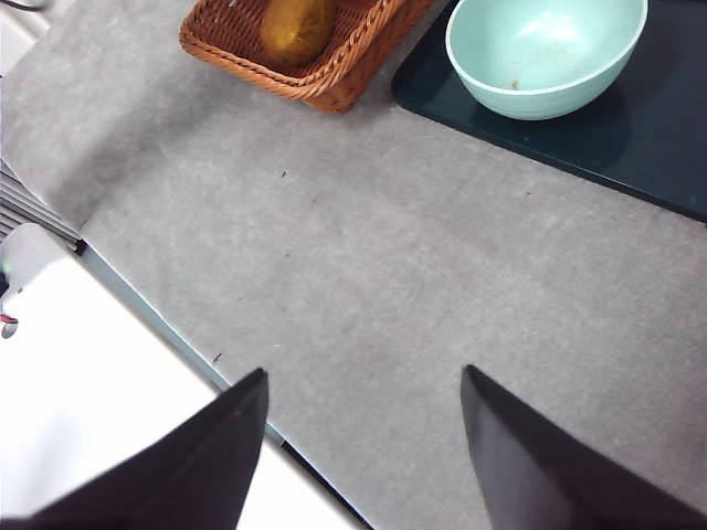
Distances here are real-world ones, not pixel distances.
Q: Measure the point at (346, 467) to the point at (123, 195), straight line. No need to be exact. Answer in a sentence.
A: The point at (346, 467) and the point at (123, 195) sit about 34 cm from each other.
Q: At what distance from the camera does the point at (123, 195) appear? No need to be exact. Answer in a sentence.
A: The distance between the camera and the point at (123, 195) comes out to 48 cm.
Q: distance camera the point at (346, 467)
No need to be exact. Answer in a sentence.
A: From the lens, the point at (346, 467) is about 30 cm away.
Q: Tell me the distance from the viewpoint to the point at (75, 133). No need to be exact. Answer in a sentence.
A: In this image, the depth of the point at (75, 133) is roughly 55 cm.
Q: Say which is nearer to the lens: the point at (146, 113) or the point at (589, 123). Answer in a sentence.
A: Between the point at (146, 113) and the point at (589, 123), the lens is nearest to the point at (589, 123).
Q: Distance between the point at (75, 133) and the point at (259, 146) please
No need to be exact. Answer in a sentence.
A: The estimated distance from the point at (259, 146) to the point at (75, 133) is 25 cm.
